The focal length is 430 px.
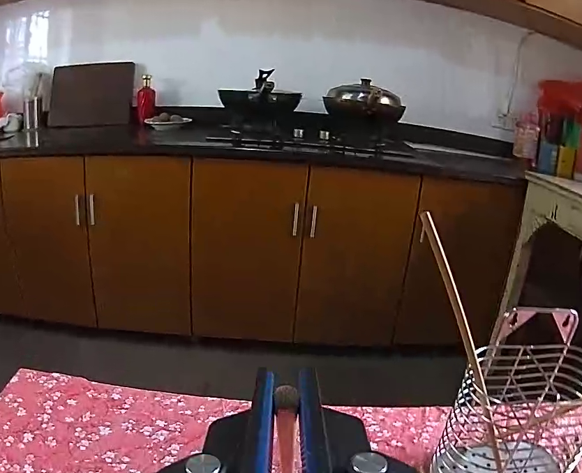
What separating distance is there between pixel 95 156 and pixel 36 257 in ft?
1.549

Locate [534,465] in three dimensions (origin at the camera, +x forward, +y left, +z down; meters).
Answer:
(0.323, -0.238, 0.215)

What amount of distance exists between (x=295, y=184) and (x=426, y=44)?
1011 mm

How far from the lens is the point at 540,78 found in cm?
179.9

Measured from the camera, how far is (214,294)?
1494 millimetres

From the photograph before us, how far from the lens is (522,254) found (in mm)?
1368

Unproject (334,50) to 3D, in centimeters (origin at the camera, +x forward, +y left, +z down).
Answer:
(176.4, -19.0, -81.9)

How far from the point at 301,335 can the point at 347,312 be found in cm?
19.1

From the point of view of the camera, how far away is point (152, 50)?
173.6 cm

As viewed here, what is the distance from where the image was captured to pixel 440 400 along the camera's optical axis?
4.459 feet

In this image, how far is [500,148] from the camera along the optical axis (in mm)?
1894

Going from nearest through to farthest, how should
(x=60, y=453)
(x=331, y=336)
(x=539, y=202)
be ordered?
(x=60, y=453) → (x=539, y=202) → (x=331, y=336)

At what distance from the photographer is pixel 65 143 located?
137.1 cm

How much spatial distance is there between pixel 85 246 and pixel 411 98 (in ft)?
4.902

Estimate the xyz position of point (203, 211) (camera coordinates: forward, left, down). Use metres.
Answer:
(1.391, 0.286, -0.083)

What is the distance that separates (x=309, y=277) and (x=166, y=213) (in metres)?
0.531

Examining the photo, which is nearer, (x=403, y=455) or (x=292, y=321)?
(x=403, y=455)

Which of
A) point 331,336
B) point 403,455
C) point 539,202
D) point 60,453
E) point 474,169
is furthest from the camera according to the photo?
point 331,336

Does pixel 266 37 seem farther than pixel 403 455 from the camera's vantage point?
Yes

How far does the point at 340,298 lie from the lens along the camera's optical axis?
1.513m

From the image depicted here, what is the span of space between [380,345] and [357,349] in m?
0.104

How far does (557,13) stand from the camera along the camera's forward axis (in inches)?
53.49

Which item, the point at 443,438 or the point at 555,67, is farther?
the point at 555,67
